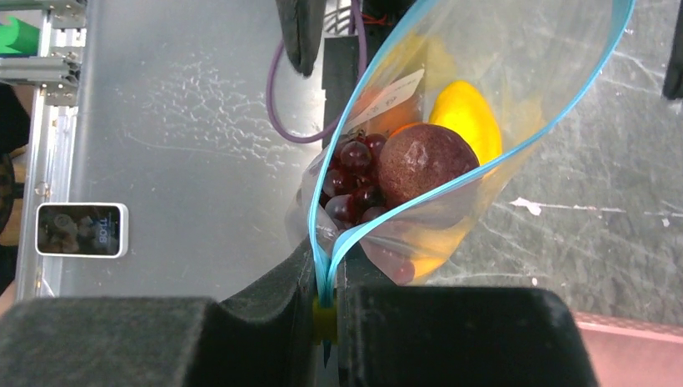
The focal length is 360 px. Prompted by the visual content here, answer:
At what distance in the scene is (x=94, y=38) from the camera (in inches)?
21.34

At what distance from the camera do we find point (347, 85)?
0.442 meters

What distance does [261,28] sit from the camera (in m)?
0.474

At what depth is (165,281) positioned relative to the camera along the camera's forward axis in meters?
0.497

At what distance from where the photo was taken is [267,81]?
0.467 metres

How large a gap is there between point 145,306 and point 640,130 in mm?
483

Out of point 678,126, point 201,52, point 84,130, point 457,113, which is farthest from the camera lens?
point 84,130

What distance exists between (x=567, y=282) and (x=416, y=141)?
1.016 feet

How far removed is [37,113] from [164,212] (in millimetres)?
281

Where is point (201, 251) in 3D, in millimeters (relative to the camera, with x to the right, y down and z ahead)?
(-186, 77, 484)

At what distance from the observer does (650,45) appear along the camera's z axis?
1.226 ft

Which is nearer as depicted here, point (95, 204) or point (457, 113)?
point (457, 113)

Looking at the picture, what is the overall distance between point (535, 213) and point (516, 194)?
0.091 feet

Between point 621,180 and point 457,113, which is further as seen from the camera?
point 621,180

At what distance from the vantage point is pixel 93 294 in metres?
0.524

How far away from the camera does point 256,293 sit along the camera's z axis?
3.20 inches

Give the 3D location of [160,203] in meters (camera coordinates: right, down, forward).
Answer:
(-0.251, 0.014, 0.502)
